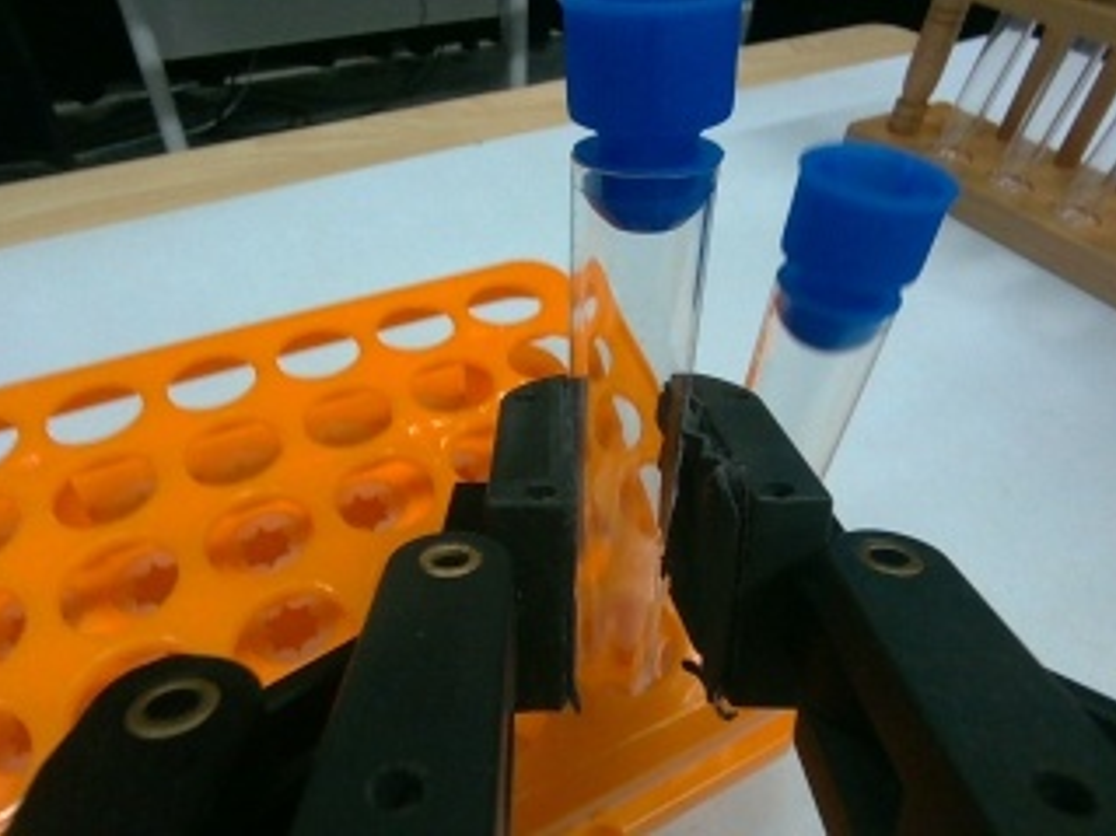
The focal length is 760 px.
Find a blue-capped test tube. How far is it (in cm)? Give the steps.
Position in the image: (876, 197)
Edge pixels: (770, 408), (890, 151)
Span in pixels = sqrt((890 - 770)^2 + (408 - 151)^2) = 284 px
True span ≈ 3.1 cm
Distance from the camera = focal length * true span / span in pixels = 760 * 3.1 / 284 = 8.3 cm
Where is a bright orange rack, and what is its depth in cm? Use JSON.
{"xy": [82, 522], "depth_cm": 13.6}
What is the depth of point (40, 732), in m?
0.106
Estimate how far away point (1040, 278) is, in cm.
28.9
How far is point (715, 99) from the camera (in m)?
0.057
